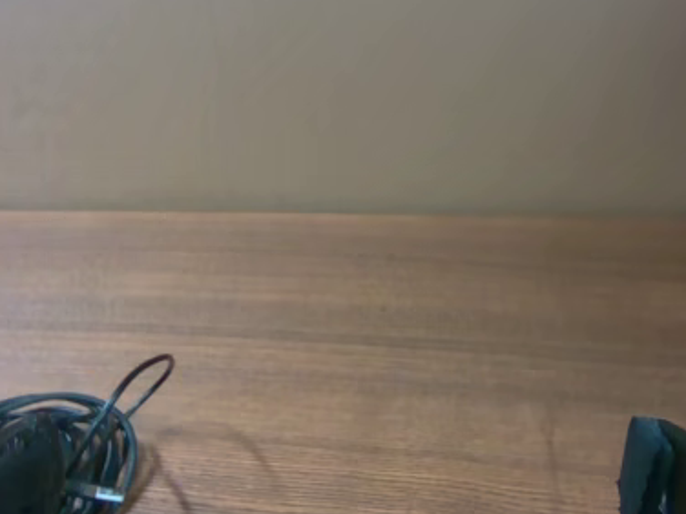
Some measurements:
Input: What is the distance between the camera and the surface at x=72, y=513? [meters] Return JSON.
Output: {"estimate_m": 0.306}
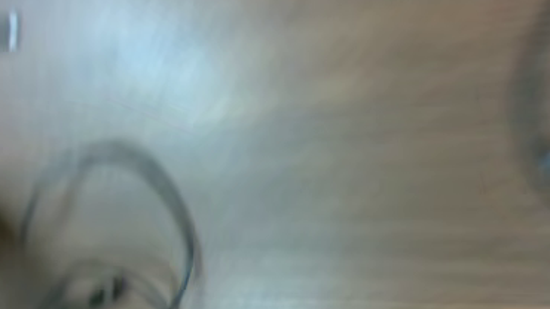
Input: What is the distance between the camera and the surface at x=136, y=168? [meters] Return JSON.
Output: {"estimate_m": 0.322}
